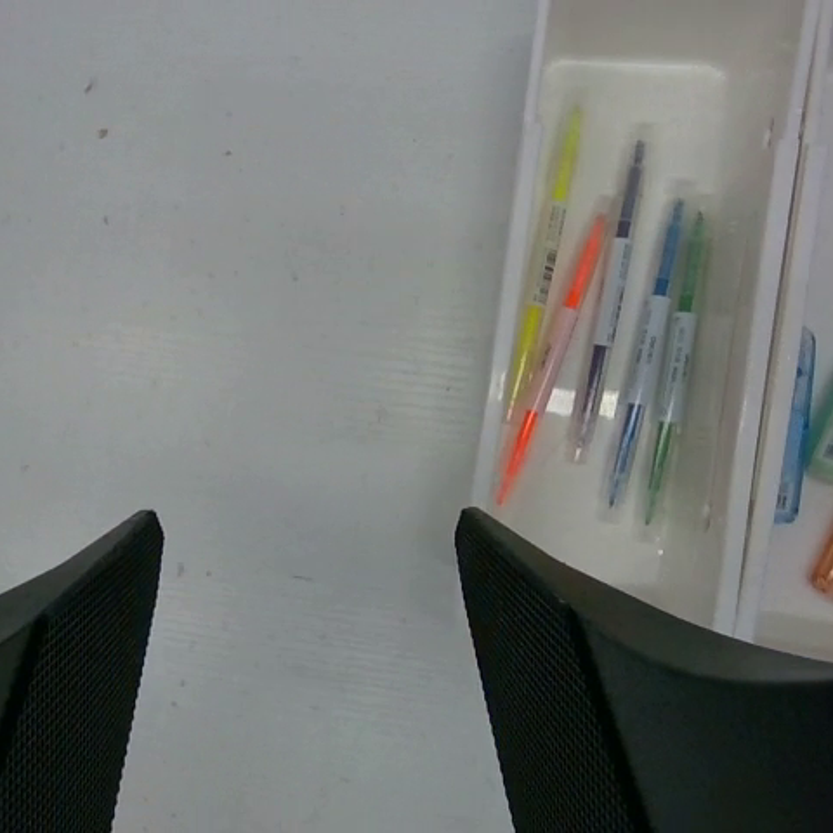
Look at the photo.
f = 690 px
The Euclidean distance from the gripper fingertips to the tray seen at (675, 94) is 28 cm.
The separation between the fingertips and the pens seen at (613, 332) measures 21 cm.
